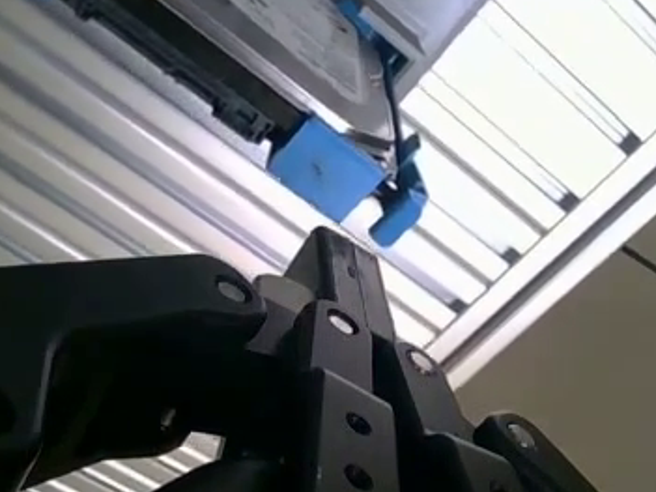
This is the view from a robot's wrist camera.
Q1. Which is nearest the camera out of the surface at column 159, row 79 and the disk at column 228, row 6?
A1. The disk at column 228, row 6

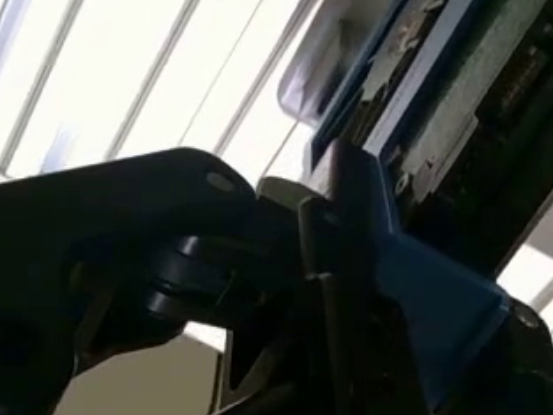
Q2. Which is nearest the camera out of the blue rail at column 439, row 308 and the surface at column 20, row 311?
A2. The surface at column 20, row 311

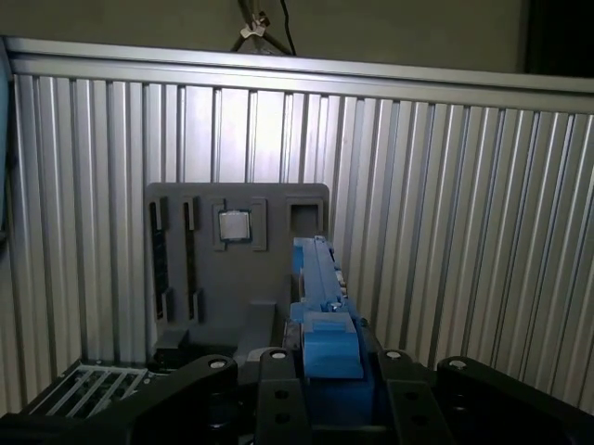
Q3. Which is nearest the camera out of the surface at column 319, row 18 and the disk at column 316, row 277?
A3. The disk at column 316, row 277

